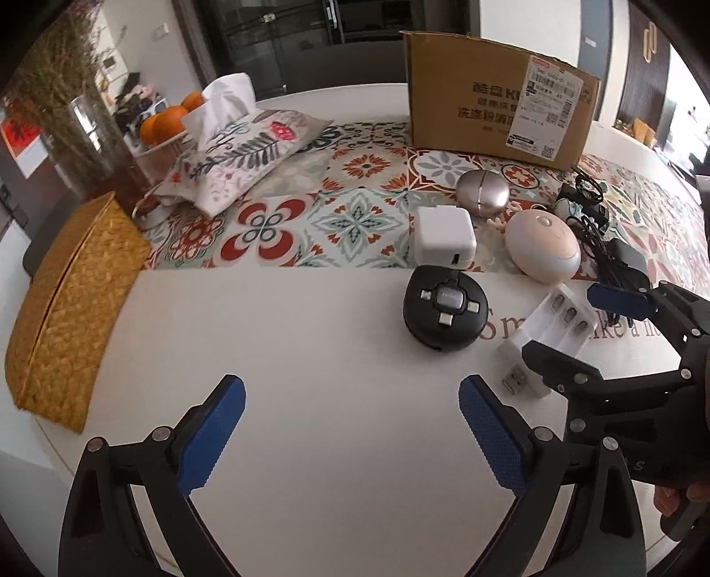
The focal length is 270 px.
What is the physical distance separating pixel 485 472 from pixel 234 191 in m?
0.33

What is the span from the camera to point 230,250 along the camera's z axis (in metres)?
0.25

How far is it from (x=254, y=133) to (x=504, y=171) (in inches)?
11.95

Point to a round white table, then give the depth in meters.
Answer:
(289, 355), 0.182 meters

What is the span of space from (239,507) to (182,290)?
0.20m

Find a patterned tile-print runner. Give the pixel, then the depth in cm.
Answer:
(310,208), 25.8 cm

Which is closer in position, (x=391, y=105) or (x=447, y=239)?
(x=447, y=239)

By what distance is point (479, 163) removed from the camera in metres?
0.27

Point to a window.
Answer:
[687,116]

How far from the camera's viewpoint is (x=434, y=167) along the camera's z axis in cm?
27.4

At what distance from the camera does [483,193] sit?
20.6 centimetres

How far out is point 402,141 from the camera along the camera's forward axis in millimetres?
316

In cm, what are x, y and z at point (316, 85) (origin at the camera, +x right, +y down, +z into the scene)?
(-9.7, -59.0, 56.9)

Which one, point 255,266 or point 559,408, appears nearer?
point 559,408

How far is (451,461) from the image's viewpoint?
0.435 feet

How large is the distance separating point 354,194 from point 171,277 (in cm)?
20.9

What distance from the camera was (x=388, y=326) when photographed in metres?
0.18

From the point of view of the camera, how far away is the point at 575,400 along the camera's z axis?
3.30 inches

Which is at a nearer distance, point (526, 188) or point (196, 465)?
point (196, 465)

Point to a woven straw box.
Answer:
[71, 306]

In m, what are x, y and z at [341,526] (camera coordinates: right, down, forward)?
(-0.007, 0.132, 0.120)
